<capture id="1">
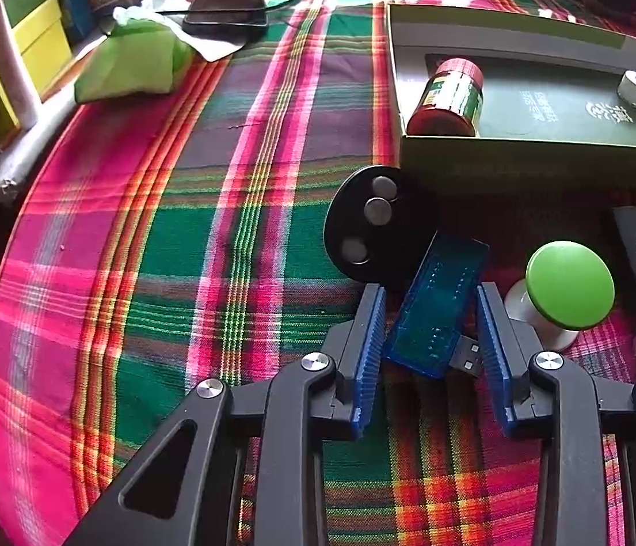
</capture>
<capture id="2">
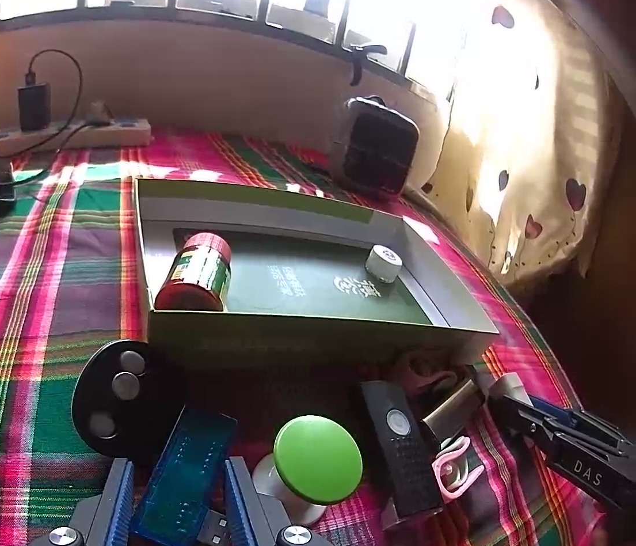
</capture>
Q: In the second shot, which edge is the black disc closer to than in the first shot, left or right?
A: left
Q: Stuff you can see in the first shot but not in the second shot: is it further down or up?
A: down
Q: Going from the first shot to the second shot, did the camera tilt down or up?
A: up
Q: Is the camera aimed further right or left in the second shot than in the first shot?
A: right
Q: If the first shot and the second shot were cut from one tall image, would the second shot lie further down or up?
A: up
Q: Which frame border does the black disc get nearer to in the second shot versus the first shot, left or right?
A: left
